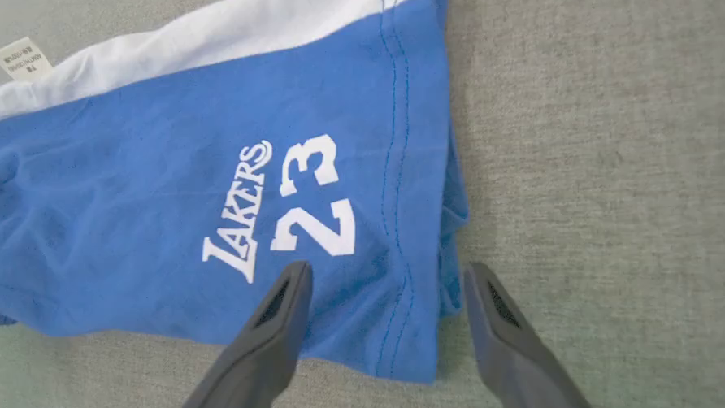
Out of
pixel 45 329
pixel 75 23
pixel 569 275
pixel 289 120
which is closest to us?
pixel 569 275

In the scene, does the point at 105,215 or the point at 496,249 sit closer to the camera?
the point at 496,249

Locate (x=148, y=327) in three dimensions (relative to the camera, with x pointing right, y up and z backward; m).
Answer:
(-0.081, -0.047, -0.155)

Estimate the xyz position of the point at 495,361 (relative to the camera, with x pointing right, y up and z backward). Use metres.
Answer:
(0.028, -0.033, -0.080)

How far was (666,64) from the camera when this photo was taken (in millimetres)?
112

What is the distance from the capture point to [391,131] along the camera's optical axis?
0.421ft

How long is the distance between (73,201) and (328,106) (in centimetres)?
12.9

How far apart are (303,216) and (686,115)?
0.117 metres

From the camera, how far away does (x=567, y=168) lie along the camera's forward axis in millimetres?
117

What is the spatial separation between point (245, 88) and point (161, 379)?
0.133 m

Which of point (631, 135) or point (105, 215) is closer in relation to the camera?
point (631, 135)

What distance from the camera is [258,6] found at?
0.539 ft

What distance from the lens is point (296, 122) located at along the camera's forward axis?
0.485 feet

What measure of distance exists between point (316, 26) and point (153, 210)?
3.72 inches

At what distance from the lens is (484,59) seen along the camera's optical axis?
13.9 centimetres

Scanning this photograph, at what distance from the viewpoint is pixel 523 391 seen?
6.9cm

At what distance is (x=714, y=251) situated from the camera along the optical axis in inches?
3.80

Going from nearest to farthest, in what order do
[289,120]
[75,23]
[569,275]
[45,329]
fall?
[569,275] < [289,120] < [45,329] < [75,23]

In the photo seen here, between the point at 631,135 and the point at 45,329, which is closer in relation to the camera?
the point at 631,135

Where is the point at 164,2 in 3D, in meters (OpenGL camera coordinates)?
(-0.115, 0.118, -0.243)

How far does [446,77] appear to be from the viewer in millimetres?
128

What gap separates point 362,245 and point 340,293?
17mm

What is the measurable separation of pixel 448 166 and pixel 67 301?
0.174 meters
